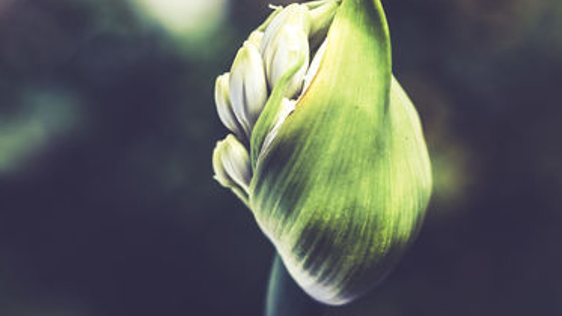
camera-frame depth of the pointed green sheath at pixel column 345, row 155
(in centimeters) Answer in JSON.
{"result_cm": 13.3}
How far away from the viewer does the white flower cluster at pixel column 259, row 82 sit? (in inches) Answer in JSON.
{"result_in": 5.5}
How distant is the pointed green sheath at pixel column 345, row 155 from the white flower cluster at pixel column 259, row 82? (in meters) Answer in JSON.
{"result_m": 0.017}
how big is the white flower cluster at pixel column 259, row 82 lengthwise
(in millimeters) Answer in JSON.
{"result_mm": 32}
